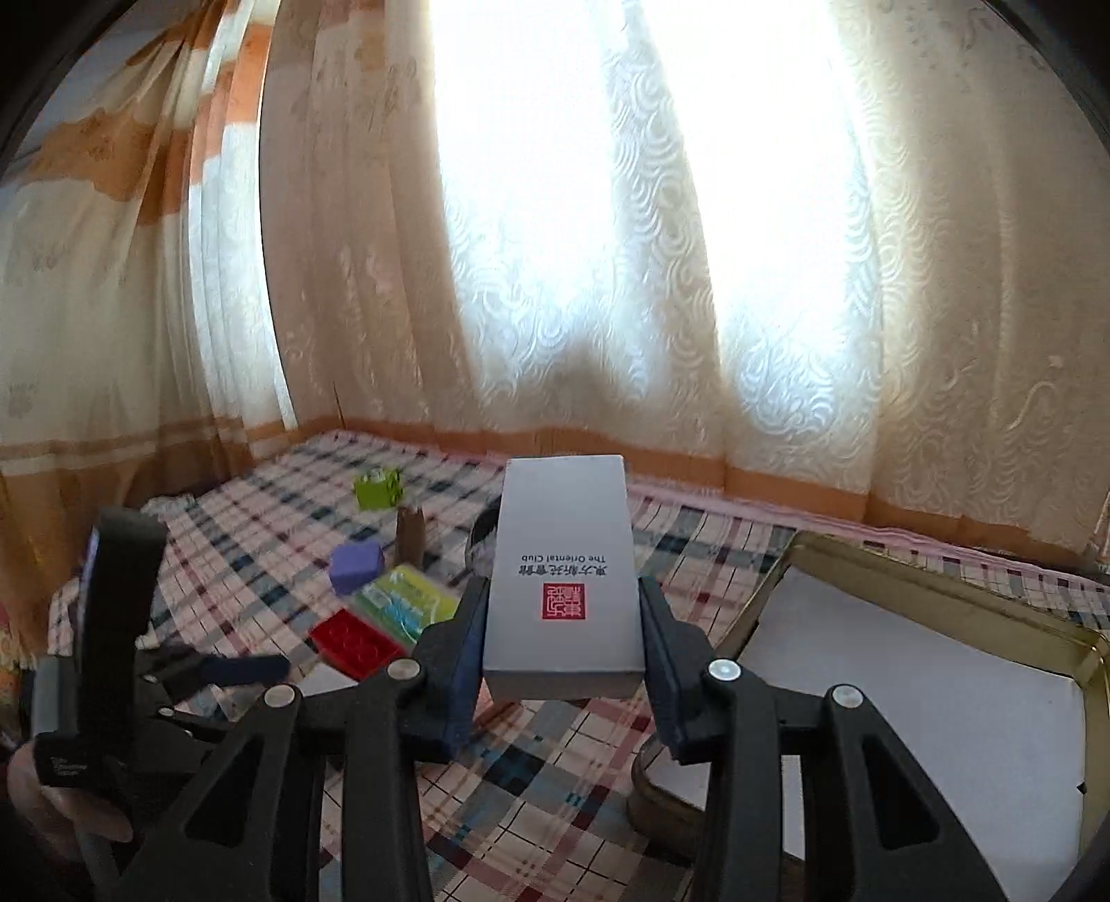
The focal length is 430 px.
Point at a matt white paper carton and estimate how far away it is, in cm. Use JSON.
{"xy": [564, 634], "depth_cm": 10.1}
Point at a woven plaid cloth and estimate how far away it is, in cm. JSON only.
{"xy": [526, 819], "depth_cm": 14.5}
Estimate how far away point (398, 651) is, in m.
0.214
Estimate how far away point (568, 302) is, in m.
0.417
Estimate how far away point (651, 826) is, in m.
0.124
